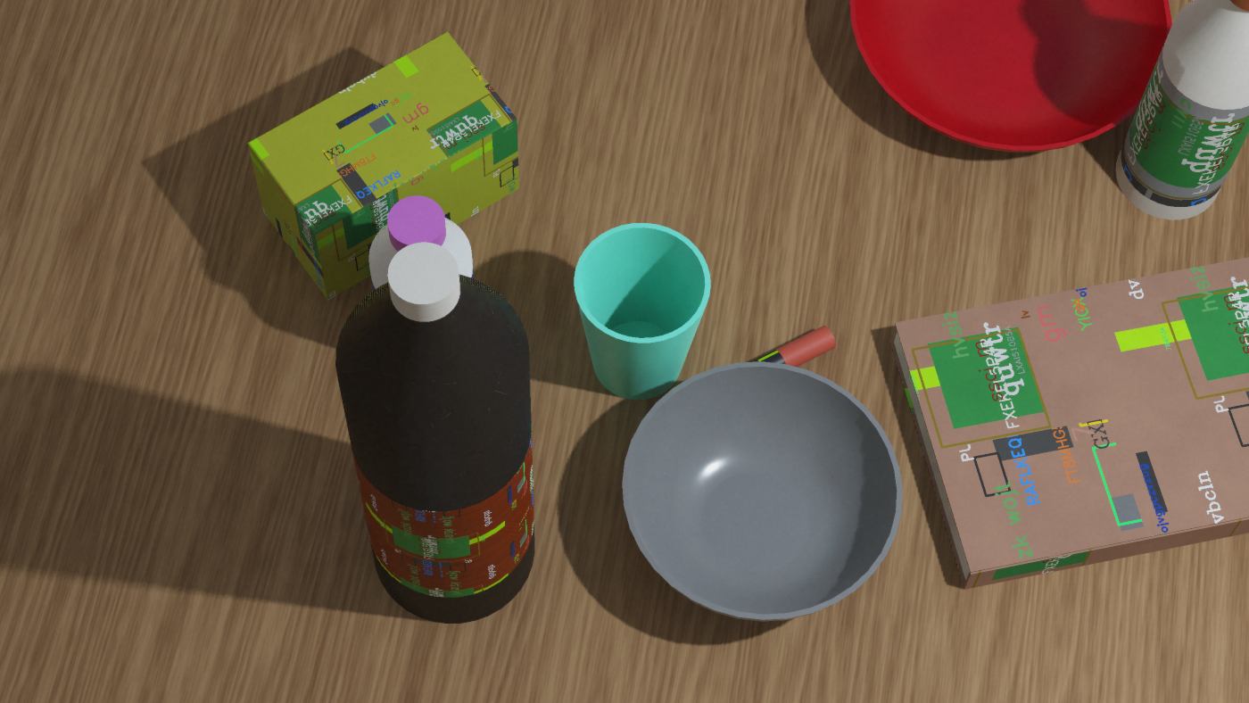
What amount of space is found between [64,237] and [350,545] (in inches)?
10.18

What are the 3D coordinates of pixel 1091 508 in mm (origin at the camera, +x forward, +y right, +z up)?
(1242, 253, -85)

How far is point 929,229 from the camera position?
134.5 cm

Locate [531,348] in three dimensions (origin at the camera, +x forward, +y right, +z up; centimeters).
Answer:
(130.3, -5.3, 0.2)

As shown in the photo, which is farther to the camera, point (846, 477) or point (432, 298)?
point (846, 477)

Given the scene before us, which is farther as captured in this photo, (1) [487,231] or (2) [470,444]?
(1) [487,231]

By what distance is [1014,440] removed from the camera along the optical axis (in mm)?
1259

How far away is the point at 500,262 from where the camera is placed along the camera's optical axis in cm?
132.8

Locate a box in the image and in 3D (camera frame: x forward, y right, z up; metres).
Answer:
(384, 158), at (1.267, -0.132, 0.107)

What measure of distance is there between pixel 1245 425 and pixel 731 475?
0.29 metres

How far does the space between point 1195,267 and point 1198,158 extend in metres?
0.06

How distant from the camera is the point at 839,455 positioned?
1256 millimetres

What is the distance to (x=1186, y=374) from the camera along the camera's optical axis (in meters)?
1.28

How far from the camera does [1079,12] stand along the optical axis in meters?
1.41

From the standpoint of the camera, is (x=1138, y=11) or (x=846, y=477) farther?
(x=1138, y=11)

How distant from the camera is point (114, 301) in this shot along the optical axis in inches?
51.60

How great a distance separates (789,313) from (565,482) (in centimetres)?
16.6

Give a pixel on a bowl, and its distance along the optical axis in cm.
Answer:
(762,491), 126.3 cm

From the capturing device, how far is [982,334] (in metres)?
1.29
